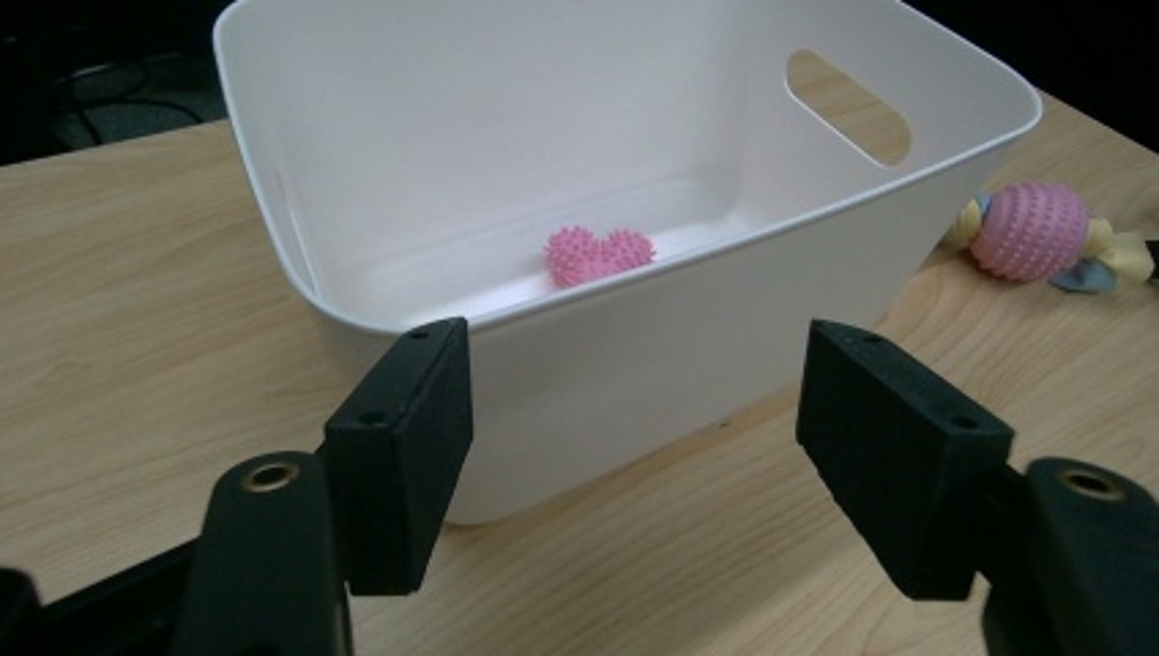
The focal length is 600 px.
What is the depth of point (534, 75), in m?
0.293
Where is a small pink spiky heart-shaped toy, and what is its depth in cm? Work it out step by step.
Position in the image: (597, 255)
Endpoints: (548, 263), (643, 236)
Span in pixels = √((643 − 548)² + (263 − 236)²) = 99 px
Actual span ≈ 5.2 cm
Depth = focal length × actual span ÷ span in pixels = 600 × 5.2 ÷ 99 = 31.5 cm
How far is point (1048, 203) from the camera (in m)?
0.327
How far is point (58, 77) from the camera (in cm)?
148.3
